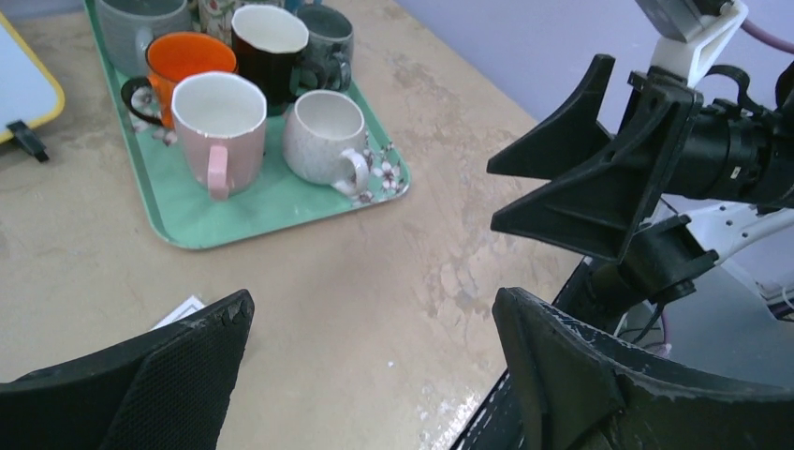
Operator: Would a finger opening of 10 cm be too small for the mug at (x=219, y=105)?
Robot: No.
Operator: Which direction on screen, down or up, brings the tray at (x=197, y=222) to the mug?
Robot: Up.
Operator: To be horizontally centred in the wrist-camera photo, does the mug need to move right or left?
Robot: Right.
